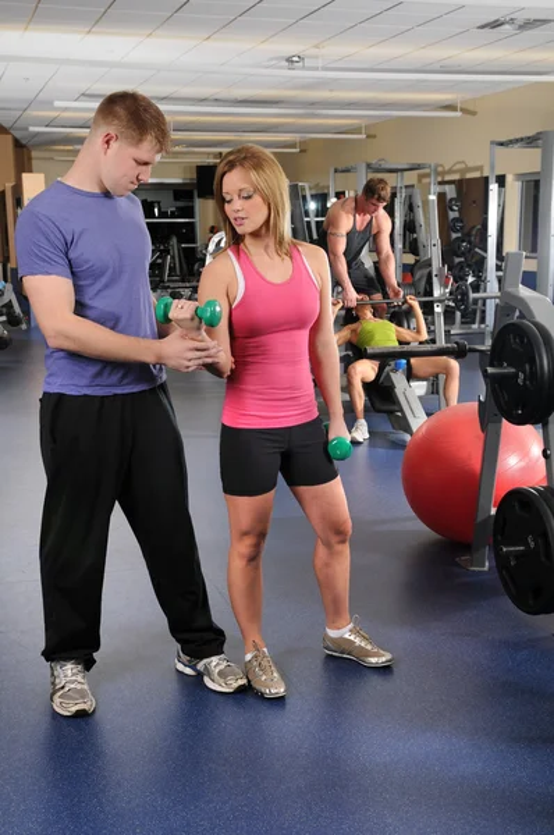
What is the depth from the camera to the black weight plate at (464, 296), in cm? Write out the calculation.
Edges: (462, 281), (463, 315)
True size parallel to the image plane ≈ 15.7 cm
Apparent size = sqrt((463 - 462)^2 + (315 - 281)^2) = 34 px
Focal length ≈ 900 px
Depth = focal length * true size / apparent size = 900 * 15.7 / 34 = 415.6 cm
